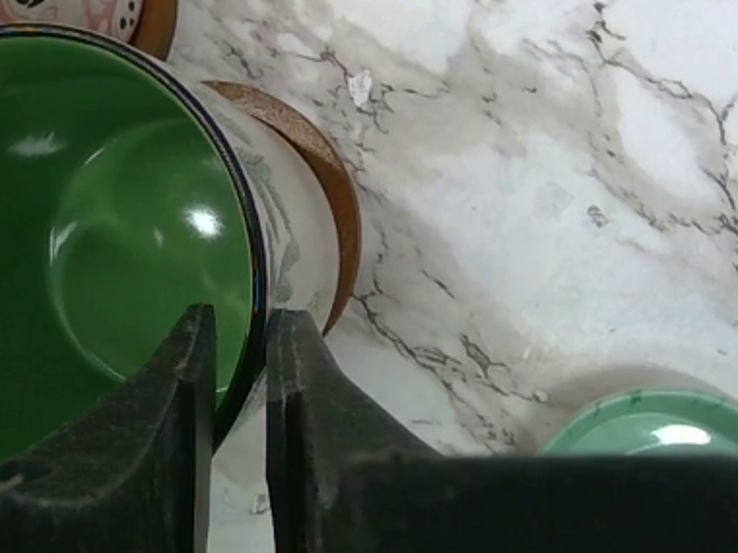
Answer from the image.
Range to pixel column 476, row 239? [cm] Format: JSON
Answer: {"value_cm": 26.6}
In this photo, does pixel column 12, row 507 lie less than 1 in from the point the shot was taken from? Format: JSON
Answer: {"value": false}
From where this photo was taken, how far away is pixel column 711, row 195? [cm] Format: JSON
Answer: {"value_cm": 26.0}
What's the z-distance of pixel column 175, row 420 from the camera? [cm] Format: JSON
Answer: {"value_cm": 9.1}
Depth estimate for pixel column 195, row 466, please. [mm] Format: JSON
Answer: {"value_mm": 102}
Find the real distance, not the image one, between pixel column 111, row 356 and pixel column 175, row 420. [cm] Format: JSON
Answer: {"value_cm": 15.0}
